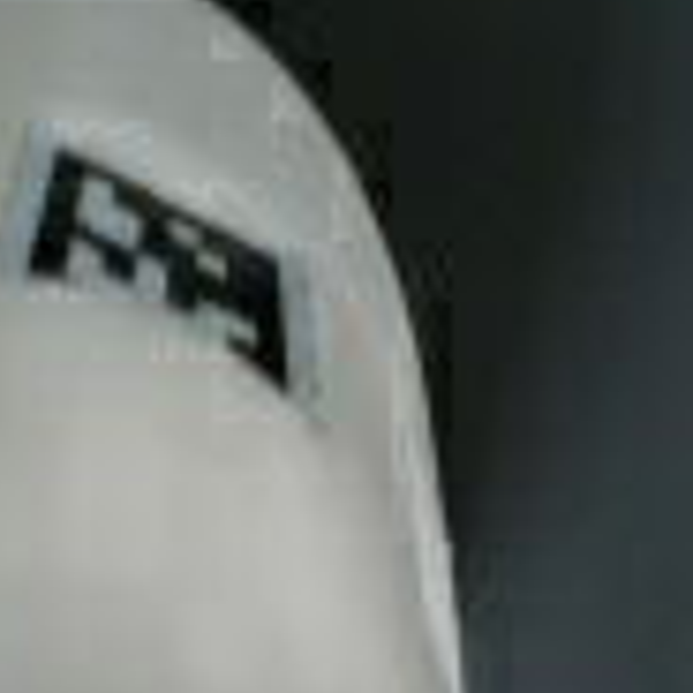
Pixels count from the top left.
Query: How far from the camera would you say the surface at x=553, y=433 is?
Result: It's 0.172 metres away.
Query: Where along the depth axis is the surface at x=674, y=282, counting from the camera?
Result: Looks like 0.168 metres.
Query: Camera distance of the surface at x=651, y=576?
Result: Approximately 0.173 metres.
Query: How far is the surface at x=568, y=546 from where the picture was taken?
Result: About 0.173 metres from the camera.
